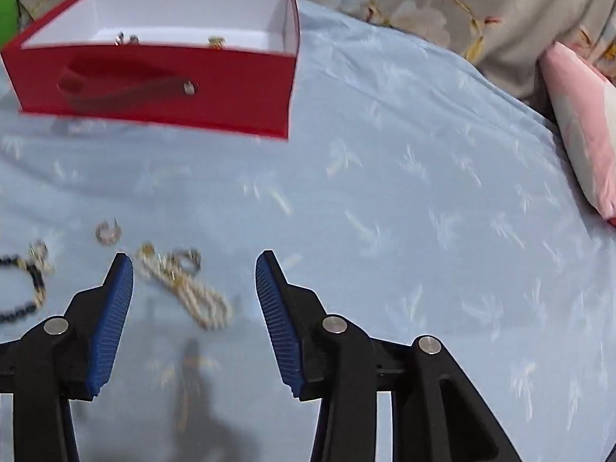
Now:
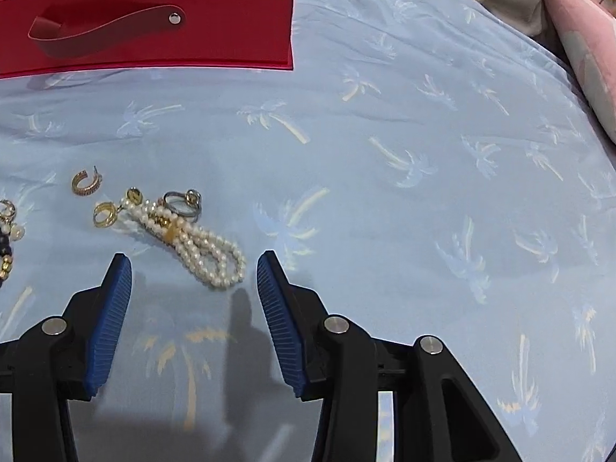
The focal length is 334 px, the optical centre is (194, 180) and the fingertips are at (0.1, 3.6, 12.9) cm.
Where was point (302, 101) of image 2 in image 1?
[291, 173]
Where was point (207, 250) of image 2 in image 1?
[203, 299]
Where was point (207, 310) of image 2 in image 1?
[202, 344]
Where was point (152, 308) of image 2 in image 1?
[159, 339]
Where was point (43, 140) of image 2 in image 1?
[68, 188]
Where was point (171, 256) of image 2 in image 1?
[176, 302]
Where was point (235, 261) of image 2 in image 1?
[224, 310]
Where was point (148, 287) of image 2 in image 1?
[156, 323]
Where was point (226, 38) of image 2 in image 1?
[232, 109]
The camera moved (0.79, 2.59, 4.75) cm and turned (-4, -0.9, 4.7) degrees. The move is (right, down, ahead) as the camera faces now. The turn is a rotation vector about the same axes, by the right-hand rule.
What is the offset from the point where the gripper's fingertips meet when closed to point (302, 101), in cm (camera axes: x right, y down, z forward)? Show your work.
In image 1: (291, 173)
Lens distortion: too large to triangulate
Depth by eye ≈ 23.7 cm
Right of the camera ≈ 8.1 cm
Down from the camera ≈ -6.0 cm
From the fingertips = (right, down, depth) − fingertips = (8.1, -6.0, 23.7) − (0.1, 3.6, 12.9) = (8.0, -9.6, 10.8) cm
Between the fingers? no
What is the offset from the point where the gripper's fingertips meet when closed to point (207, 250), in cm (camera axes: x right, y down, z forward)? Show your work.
In image 1: (203, 299)
Lens distortion: too large to triangulate
Depth by eye ≈ 15.1 cm
Right of the camera = (x − centre x) × depth / focal length = (207 − 194) × 15.1 / 334 = 0.6 cm
Down from the camera = (y − centre y) × depth / focal length = (250 − 180) × 15.1 / 334 = 3.2 cm
From the fingertips = (right, down, depth) − fingertips = (0.6, 3.2, 15.1) − (0.1, 3.6, 12.9) = (0.5, -0.4, 2.2) cm
Between the fingers? no
